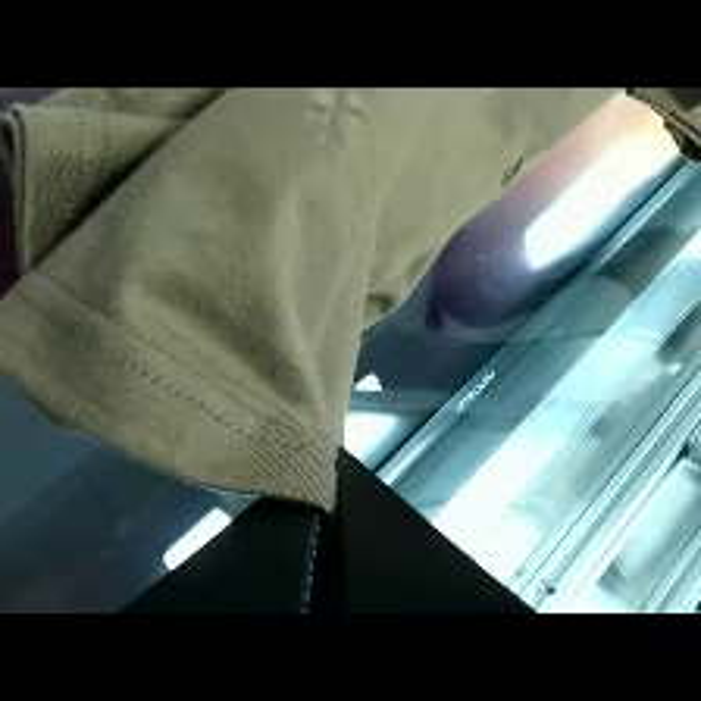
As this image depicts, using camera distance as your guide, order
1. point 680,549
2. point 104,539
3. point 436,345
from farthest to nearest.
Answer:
point 680,549 > point 436,345 > point 104,539

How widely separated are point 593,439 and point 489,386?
0.276 ft

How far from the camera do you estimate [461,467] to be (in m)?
0.350

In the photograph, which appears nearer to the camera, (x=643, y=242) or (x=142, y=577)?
(x=142, y=577)

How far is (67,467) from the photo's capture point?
0.756 feet

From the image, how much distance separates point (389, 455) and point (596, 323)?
141 mm

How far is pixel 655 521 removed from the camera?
458mm

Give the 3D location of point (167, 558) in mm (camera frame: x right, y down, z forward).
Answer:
(-56, 69, 263)

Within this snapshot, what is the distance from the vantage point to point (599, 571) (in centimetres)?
40.7

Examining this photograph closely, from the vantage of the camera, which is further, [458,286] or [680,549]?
[680,549]

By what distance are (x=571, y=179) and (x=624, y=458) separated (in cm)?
16.7

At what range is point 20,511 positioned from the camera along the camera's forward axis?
22.5 cm

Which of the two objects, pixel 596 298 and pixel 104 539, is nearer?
pixel 104 539

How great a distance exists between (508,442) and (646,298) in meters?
0.124

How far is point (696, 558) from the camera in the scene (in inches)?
20.15

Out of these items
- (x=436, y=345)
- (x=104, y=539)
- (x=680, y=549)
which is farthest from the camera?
(x=680, y=549)

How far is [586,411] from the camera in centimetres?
39.4

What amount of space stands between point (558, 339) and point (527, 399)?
3.8 centimetres

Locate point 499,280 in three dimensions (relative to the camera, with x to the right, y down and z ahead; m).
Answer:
(0.081, -0.039, 0.354)

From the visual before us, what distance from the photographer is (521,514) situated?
0.378m

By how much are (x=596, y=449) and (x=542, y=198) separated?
143 mm

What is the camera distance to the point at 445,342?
13.46 inches

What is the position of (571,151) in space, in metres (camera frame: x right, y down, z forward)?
(0.118, -0.102, 0.363)
